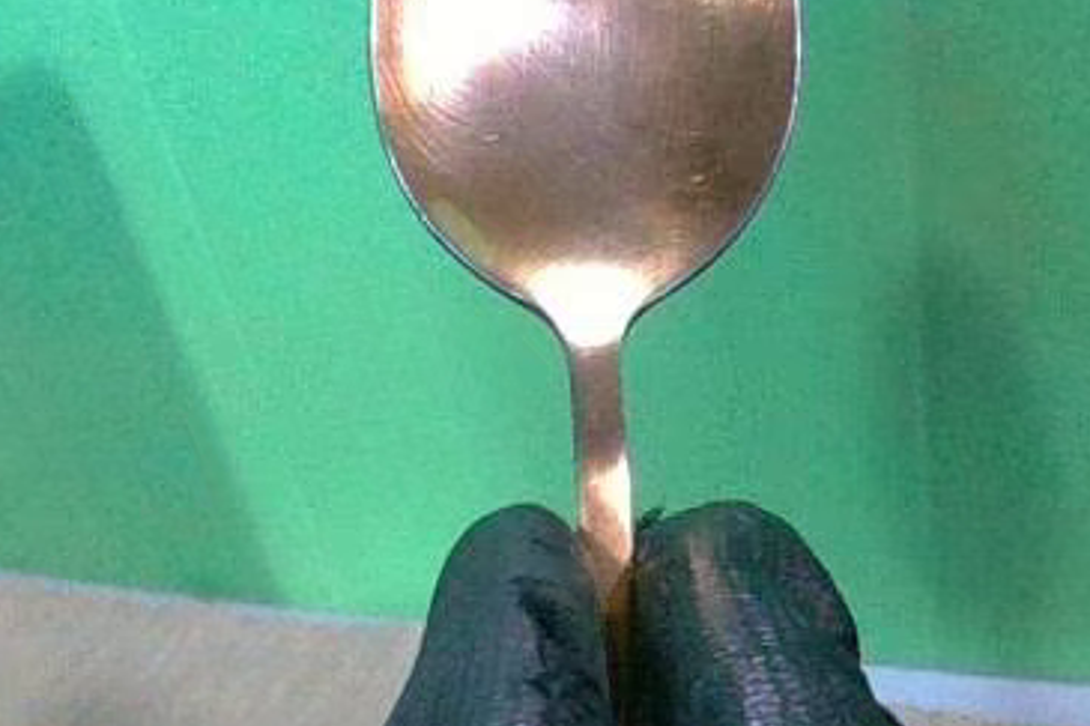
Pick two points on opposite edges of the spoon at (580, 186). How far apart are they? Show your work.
True size: about 3.5 cm
Endpoints: (404, 186), (765, 186)
Size in the image = 765 - 404 = 361 px
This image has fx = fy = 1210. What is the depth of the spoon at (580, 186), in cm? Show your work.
Depth = focal length * true size / size in the image = 1210 * 3.5 / 361 = 11.7 cm
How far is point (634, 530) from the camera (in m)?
0.109
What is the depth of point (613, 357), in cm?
11.7
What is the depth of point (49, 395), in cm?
39.2
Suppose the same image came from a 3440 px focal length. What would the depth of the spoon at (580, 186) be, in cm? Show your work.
Depth = focal length * true size / size in the image = 3440 * 3.5 / 361 = 33.4 cm
